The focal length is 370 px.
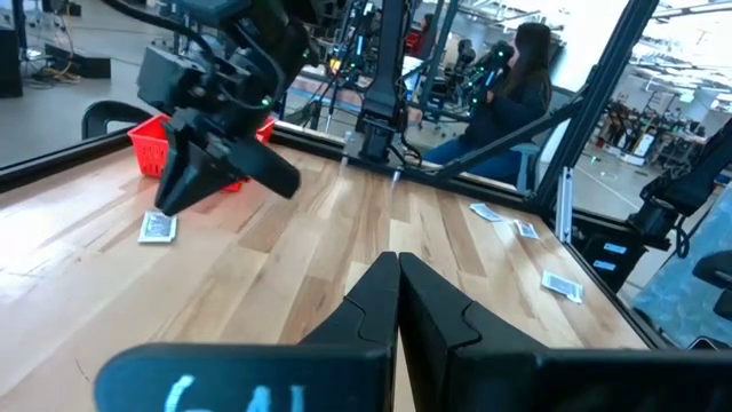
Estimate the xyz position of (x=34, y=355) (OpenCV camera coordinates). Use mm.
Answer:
(-219, 95, 240)

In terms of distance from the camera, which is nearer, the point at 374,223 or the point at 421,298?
the point at 421,298

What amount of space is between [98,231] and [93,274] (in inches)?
2.68

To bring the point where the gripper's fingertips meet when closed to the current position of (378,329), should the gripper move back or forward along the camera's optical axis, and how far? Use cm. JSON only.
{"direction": "back", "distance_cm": 4.8}

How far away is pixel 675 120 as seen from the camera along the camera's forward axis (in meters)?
3.381

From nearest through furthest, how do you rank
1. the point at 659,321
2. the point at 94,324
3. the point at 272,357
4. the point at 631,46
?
the point at 272,357, the point at 94,324, the point at 631,46, the point at 659,321

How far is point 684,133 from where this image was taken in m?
3.332

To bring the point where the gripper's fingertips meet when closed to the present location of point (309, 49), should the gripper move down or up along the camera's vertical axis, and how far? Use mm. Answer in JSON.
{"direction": "up", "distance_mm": 175}

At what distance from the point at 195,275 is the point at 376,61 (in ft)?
1.557

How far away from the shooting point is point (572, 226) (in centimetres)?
76.7

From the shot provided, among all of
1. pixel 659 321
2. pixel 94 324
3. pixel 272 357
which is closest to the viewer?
pixel 272 357

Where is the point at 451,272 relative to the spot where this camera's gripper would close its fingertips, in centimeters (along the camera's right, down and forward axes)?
(9.7, 6.3, 37.0)

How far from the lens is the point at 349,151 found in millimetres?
769

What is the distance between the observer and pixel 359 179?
709 mm

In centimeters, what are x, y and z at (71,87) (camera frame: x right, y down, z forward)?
(-259.3, -106.6, 319.4)

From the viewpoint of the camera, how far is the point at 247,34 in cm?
29.3

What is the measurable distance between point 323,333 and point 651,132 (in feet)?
14.471

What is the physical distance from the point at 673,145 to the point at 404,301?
4.331 m

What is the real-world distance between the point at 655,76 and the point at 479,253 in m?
4.035

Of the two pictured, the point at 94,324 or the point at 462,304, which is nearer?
the point at 462,304

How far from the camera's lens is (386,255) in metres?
0.102

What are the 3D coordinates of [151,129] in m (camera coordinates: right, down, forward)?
(-0.301, -0.111, 0.509)

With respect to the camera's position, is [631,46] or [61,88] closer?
[631,46]

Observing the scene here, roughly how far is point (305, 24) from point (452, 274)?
333mm

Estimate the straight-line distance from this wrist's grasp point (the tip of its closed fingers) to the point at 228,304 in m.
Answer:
0.263

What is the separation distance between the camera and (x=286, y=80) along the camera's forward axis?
1.118ft

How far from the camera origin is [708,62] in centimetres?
315.3
